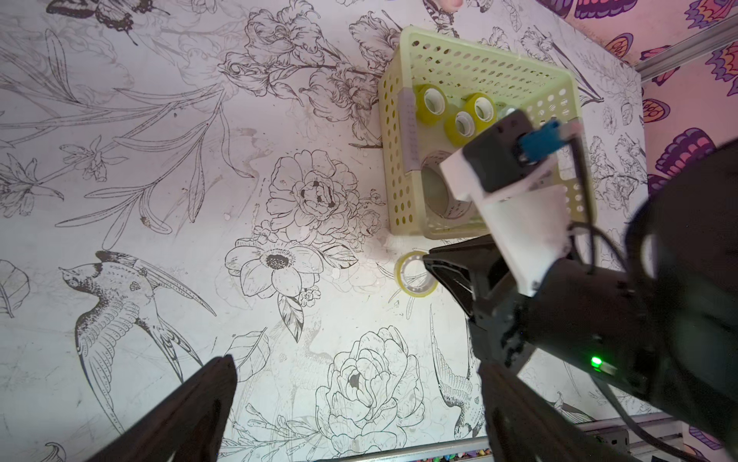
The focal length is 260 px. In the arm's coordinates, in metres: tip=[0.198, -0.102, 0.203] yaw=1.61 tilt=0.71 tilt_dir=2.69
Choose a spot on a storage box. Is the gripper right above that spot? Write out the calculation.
Storage box: at (393, 160)
Spot straight below the gripper: (286, 304)
Gap right in the image ≈ 0.109 m
Gap up in the image ≈ 0.150 m
Image right, in the arm's axes = (cos(yaw), sin(yaw)) = (cos(1.61), sin(1.61)) = (-0.039, 0.999)
Image up, in the arm's axes = (-sin(yaw), cos(yaw)) = (-0.999, -0.039)
Move = gap right · image right + gap up · image up = 0.109 · (-0.039, 0.999) + 0.150 · (-0.999, -0.039) = (-0.154, 0.103) m
Target = tip + move = (0.198, -0.102) + (-0.154, 0.103) = (0.044, 0.001) m
Length of the move = √((-0.154)² + 0.103²) = 0.185 m
Lined up (within 0.02 m)? 0.185 ≥ 0.02, so no
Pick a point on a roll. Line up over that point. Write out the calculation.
Roll: at (413, 273)
Spot straight below the gripper: (286, 304)
Gap right in the image ≈ 0.155 m
Gap up in the image ≈ 0.028 m
Image right, in the arm's axes = (cos(yaw), sin(yaw)) = (cos(1.61), sin(1.61)) = (-0.039, 0.999)
Image up, in the arm's axes = (-sin(yaw), cos(yaw)) = (-0.999, -0.039)
Move = gap right · image right + gap up · image up = 0.155 · (-0.039, 0.999) + 0.028 · (-0.999, -0.039) = (-0.034, 0.154) m
Target = tip + move = (0.198, -0.102) + (-0.034, 0.154) = (0.164, 0.052) m
Length of the move = √((-0.034)² + 0.154²) = 0.158 m
Already lined up (within 0.02 m)? 0.158 ≥ 0.02, so no
